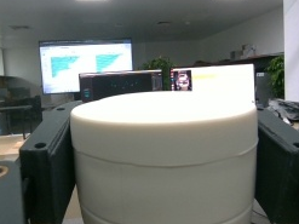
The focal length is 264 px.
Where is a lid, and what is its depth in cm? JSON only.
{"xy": [163, 161], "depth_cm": 6.0}
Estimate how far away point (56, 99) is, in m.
4.70
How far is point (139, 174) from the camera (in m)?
0.06
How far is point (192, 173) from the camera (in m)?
0.06
